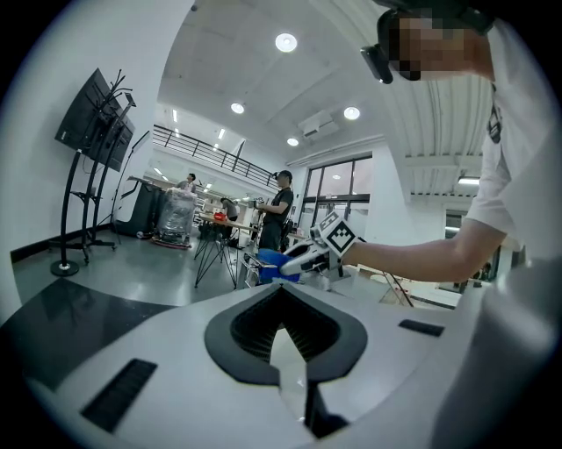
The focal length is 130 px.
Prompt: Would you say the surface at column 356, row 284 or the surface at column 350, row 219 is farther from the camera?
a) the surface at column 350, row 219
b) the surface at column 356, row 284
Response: a

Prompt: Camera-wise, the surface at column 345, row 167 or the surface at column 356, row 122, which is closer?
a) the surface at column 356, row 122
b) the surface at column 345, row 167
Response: a

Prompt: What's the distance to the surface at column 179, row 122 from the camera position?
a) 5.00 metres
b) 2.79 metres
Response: a

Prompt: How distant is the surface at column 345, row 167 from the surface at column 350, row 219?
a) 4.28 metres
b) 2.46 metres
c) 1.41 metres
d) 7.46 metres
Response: b

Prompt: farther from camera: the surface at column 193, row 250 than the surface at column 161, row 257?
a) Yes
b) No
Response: a

